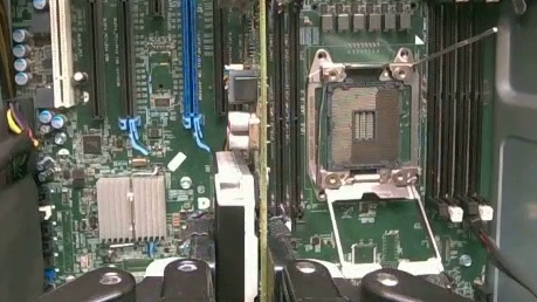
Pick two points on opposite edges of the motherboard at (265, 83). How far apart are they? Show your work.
True span ≈ 31.6 cm
Endpoints: (16, 83), (489, 83)
Span in the image = 489 - 16 = 473 px
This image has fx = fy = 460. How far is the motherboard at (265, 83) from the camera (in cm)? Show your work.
Distance = focal length · true span / span in the image = 460 · 31.6 / 473 = 30.7 cm
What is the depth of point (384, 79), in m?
0.309
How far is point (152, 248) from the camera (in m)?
0.313
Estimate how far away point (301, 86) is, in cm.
30.8
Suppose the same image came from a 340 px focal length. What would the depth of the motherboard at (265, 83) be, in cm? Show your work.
Distance = focal length · true span / span in the image = 340 · 31.6 / 473 = 22.7 cm
